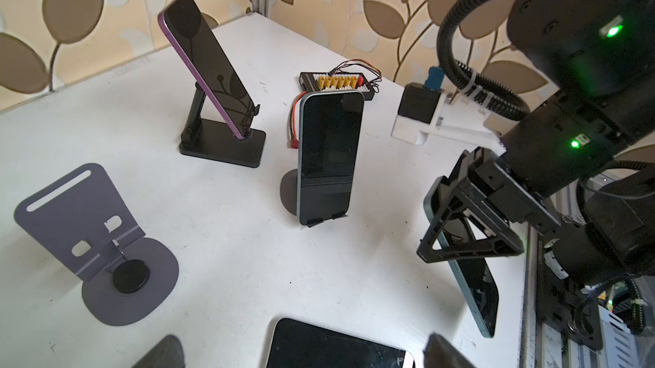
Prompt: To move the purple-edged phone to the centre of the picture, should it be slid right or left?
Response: right

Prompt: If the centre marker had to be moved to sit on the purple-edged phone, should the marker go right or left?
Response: left

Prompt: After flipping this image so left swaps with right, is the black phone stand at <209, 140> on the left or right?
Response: right

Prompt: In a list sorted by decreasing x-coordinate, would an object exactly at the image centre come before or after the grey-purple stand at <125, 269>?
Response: before

